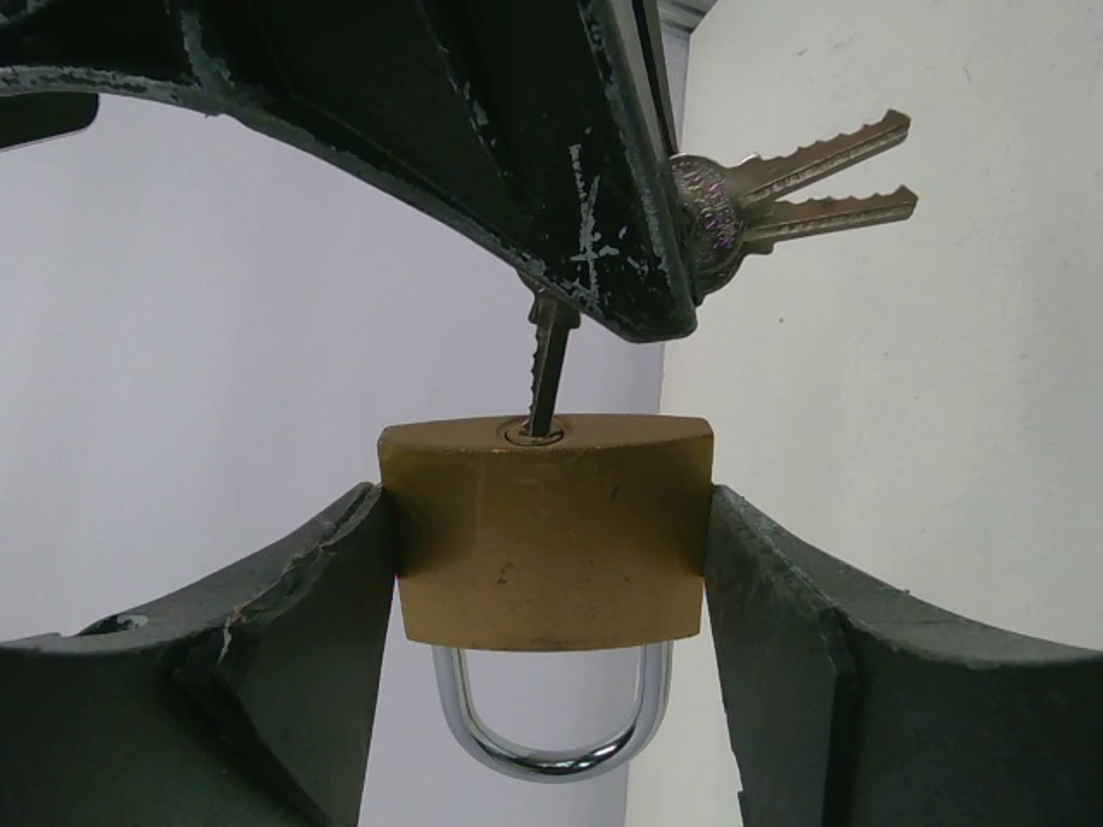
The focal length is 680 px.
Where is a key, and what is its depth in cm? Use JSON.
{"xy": [736, 214], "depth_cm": 11.0}
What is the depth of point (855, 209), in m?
0.110
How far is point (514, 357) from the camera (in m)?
0.678
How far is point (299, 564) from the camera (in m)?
0.097
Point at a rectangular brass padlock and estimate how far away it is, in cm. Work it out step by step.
Position in the image: (560, 543)
Opposite edges: (400, 533), (705, 533)
Size in pixels = 705 - 400 = 305 px
True size: about 6.2 cm
Distance from the camera = focal length * true size / size in pixels = 680 * 6.2 / 305 = 13.8 cm
